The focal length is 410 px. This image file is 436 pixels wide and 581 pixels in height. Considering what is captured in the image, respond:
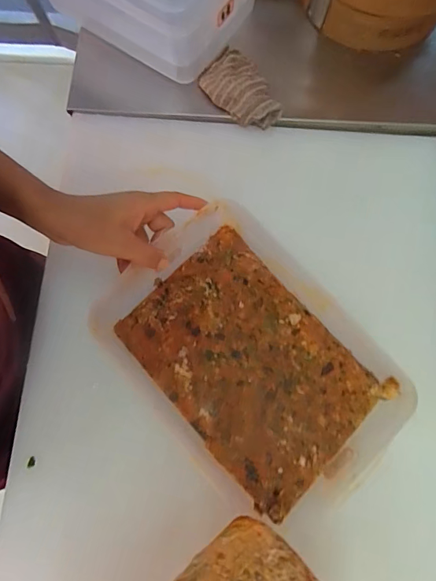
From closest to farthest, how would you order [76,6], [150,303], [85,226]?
[85,226] < [150,303] < [76,6]

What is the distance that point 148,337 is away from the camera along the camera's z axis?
423 millimetres

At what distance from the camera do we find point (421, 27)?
19.56 inches

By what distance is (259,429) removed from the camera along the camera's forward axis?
399mm

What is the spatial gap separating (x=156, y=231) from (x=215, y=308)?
0.324 feet

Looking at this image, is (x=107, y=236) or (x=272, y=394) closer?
(x=107, y=236)

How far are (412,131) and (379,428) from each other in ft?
1.257

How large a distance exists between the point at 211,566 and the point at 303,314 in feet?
0.741

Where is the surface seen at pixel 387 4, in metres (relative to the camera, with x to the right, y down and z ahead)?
(0.201, -0.339, 0.458)

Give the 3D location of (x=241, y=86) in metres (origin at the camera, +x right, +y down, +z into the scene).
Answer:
(0.028, -0.252, 0.485)

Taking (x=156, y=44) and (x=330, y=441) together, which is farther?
(x=156, y=44)

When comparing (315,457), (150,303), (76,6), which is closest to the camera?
(315,457)

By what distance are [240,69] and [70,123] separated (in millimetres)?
1137

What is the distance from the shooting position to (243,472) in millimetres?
391

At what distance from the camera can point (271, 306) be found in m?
0.426

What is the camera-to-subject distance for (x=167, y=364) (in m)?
0.415

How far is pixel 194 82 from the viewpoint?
0.520 meters

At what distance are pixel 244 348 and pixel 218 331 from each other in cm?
3.0

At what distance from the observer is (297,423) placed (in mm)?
399

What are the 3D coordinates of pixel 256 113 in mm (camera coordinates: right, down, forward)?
(47, -221, 493)

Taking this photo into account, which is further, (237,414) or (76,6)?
(76,6)

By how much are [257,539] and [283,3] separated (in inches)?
25.48

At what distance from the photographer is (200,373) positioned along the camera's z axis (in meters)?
0.410
